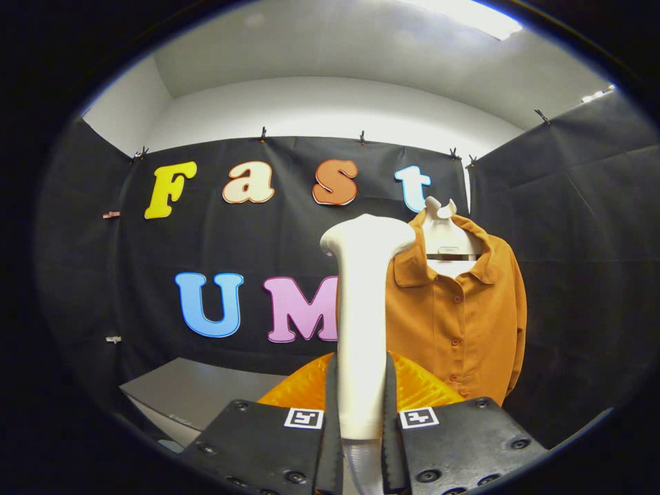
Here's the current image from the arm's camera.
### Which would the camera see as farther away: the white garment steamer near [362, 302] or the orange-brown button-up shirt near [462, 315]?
The orange-brown button-up shirt is the farther one.

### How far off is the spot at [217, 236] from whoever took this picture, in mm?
The depth is 870 mm.

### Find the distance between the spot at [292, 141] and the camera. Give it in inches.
About 38.8 in from the camera.

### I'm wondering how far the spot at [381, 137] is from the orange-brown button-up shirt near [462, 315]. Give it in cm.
About 114.0 cm apart.

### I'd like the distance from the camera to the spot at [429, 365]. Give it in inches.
Around 12.6 in.

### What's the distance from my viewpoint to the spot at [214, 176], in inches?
It's 35.9 in away.

